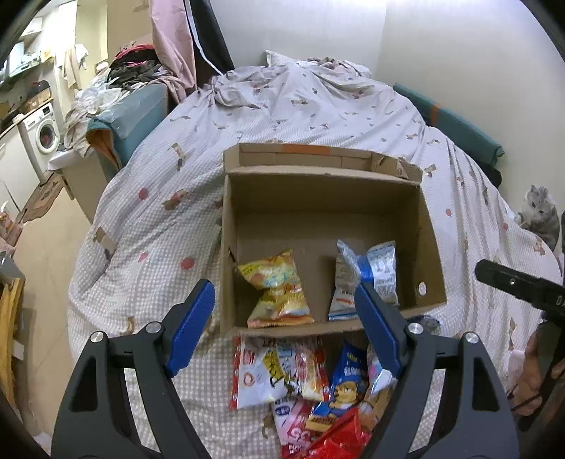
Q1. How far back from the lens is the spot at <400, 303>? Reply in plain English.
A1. Roughly 0.294m.

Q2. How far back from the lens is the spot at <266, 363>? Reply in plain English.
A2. Roughly 0.205m.

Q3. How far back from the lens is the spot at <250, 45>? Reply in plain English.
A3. Roughly 1.073m.

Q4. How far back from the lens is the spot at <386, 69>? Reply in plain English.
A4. Roughly 1.256m.

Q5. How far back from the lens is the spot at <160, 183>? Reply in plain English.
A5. Roughly 0.391m.

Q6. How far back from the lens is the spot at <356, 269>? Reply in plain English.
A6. Roughly 0.275m.

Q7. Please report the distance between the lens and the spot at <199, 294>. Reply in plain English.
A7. Looks like 0.095m.

